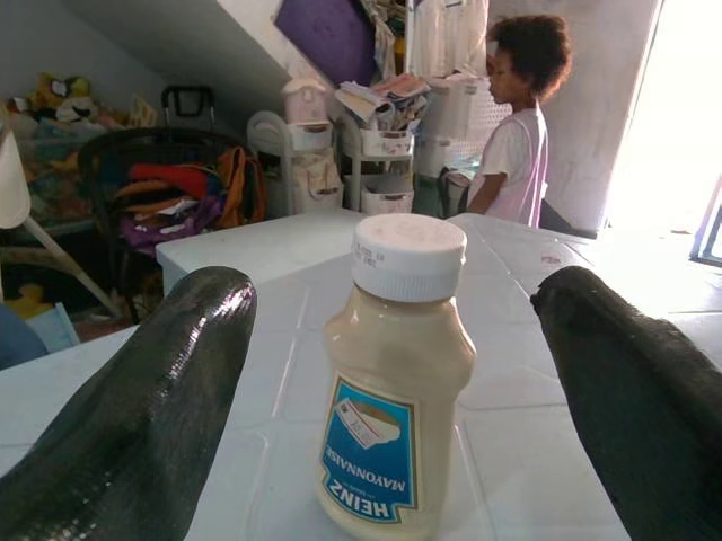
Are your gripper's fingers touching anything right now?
No, they're open and not touching anything.
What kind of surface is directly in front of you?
It is a smooth white tabletop with lines across it.
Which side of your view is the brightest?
The right side is the brightest, with strong light coming in from an opening there.
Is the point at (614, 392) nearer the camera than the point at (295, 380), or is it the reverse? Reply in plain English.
The point at (614, 392) is the nearer one.
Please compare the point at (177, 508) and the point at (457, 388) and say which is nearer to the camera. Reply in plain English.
Going with the point at (177, 508).
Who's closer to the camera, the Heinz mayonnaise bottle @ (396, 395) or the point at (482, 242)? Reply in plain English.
That would be the Heinz mayonnaise bottle @ (396, 395).
